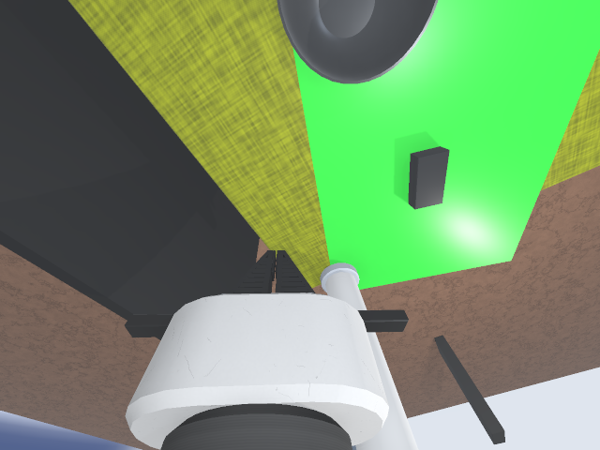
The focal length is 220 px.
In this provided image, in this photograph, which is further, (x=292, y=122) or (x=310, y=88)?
(x=292, y=122)

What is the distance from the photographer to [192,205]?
0.602m

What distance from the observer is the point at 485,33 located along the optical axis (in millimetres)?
304

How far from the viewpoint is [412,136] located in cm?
37.0

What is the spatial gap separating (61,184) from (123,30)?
9.24 inches

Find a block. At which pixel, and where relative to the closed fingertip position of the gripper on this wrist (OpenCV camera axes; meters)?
[427,177], offset (0.236, -0.101, 0.241)

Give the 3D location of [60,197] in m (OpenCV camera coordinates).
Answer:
(-0.350, -0.040, 0.323)

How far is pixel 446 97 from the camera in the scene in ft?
1.123

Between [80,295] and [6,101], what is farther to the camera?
[80,295]

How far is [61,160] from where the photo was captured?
0.347 metres

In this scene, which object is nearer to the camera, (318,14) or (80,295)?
(318,14)

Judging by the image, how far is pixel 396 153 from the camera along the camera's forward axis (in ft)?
1.258

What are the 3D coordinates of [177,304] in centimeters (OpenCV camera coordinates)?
(-23.2, 15.1, 42.1)

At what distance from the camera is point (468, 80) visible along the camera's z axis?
0.332 metres

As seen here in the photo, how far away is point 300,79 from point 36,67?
1.506 ft

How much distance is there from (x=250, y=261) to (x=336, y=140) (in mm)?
525

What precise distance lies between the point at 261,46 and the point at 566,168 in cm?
58.8

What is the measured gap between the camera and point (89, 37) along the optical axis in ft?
1.744
